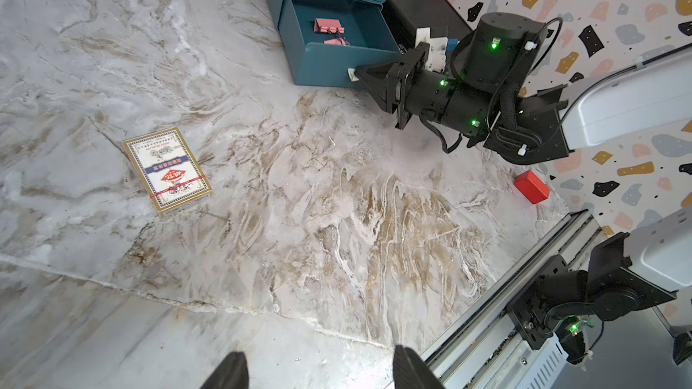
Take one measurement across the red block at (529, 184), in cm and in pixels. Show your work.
Actual size ≈ 6.5 cm
Edges: (520, 175), (544, 199)
Size in pixels = √((544 − 520)² + (199 − 175)²) = 34 px
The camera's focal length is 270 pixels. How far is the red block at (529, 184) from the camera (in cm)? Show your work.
Distance from the camera = focal length × actual size / size in pixels = 270 × 6.5 / 34 = 51.6 cm
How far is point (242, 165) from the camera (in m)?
0.352
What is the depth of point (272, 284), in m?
0.311
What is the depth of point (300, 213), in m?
0.357
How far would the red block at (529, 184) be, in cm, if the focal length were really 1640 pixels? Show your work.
Distance from the camera = focal length × actual size / size in pixels = 1640 × 6.5 / 34 = 313.5 cm
